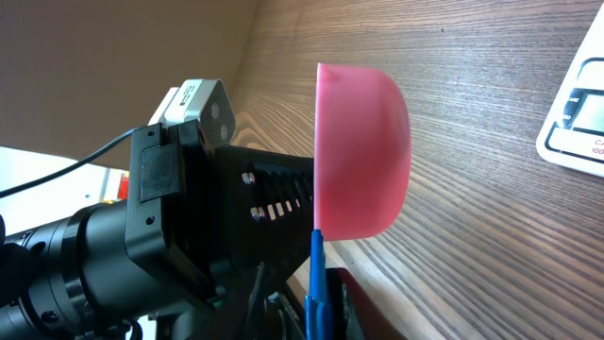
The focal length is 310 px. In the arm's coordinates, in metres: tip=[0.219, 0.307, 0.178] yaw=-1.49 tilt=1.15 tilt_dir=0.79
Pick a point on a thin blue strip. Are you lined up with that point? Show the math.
Thin blue strip: pixel (316, 282)
Spot straight below the gripper: (537, 280)
Gap right in the image ≈ 0.015 m, after correcting for the viewing angle (in raw pixels, the point is left of the landing spot)
Gap up in the image ≈ 0.001 m
Image right, in the arm's axes = (cos(yaw), sin(yaw)) = (cos(-1.49), sin(-1.49)) = (0.081, -0.997)
Image up, in the arm's axes = (-sin(yaw), cos(yaw)) = (0.997, 0.081)
Move = gap right × image right + gap up × image up = 0.015 × (0.081, -0.997) + 0.001 × (0.997, 0.081) = (0.002, -0.015) m
Target = tip + move = (0.219, 0.307) + (0.002, -0.015) = (0.221, 0.292) m
Length of the move = √(0.002² + (-0.015)²) = 0.015 m
Lined up (within 0.02 m)? 0.015 < 0.02, so yes
